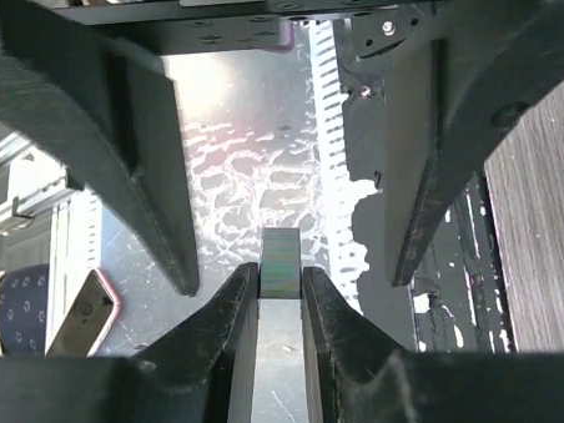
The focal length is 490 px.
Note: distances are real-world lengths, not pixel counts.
**Question:** Straight-line distance, pixel (414, 332) to pixel (354, 40)?
**Answer:** About 245 mm.

**Question:** Is it more than 130 mm from the camera to pixel (484, 25)? Return a boolean.
**Answer:** False

**Question:** Estimate, in the real 3D scene, the distance from pixel (238, 51) to pixel (156, 141).
**Answer:** About 411 mm.

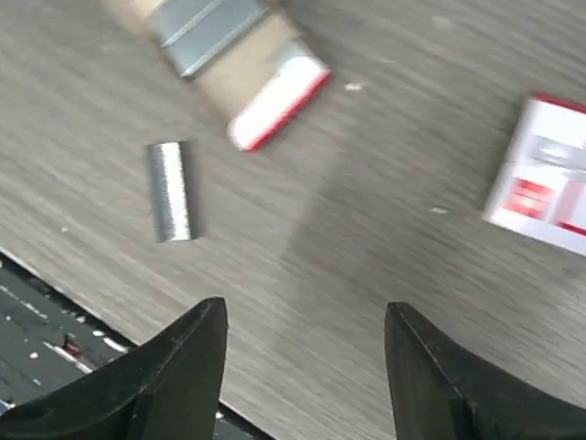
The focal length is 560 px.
**Question:** Straight-line distance, pixel (289, 121) to pixel (376, 226)?
**Answer:** About 47 mm.

**Question:** Is it more than 400 mm from the camera to pixel (376, 226)? Return a boolean.
**Answer:** False

**Question:** Estimate, in the real 3D scene, the distance from pixel (228, 100) to pixel (171, 341).
**Answer:** About 107 mm.

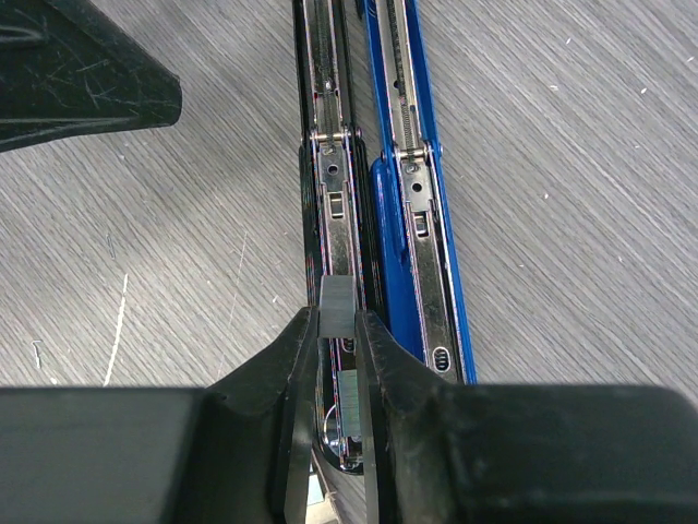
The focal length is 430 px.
**Question:** Straight-line distance, pixel (684, 262) to pixel (411, 364)?
**Answer:** About 177 mm.

**Question:** Is it more than 340 mm from the camera to pixel (413, 110)? Return a boolean.
**Answer:** False

**Question:** Estimate, in the real 3D scene, the distance from pixel (135, 143) to pixel (290, 342).
**Answer:** About 159 mm.

